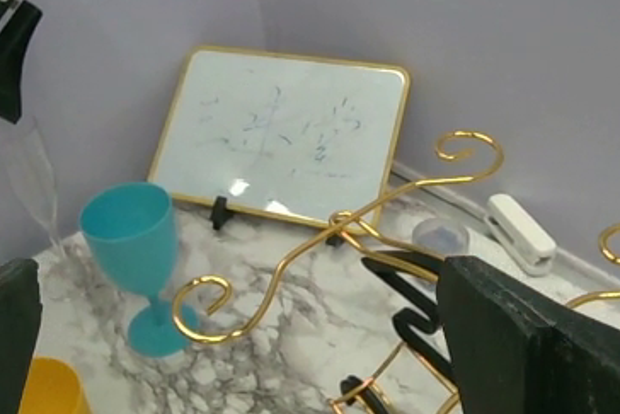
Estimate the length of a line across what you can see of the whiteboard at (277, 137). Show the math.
Real size: about 21.0 cm
Edge pixels: (263, 214), (293, 55)
Apparent size = sqrt((293 - 263)^2 + (214 - 55)^2) = 162 px
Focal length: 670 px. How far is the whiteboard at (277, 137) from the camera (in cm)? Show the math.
Depth = focal length * real size / apparent size = 670 * 21.0 / 162 = 86.9 cm
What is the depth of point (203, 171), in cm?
84.1
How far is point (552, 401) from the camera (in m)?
0.09
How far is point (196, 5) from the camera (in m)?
0.89
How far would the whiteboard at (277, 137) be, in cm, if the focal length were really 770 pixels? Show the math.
Depth = focal length * real size / apparent size = 770 * 21.0 / 162 = 99.8 cm
